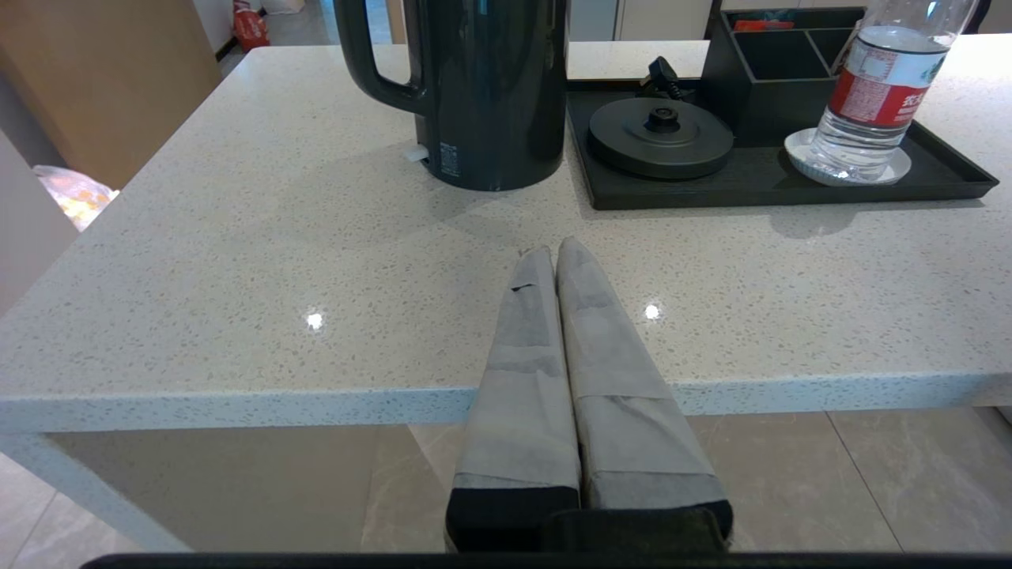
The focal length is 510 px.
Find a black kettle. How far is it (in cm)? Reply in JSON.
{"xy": [482, 86], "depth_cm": 40.5}
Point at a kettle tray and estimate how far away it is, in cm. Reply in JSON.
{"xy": [760, 186], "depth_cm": 46.5}
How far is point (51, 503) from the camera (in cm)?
111.8
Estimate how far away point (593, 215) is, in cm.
43.9
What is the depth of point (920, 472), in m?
1.15
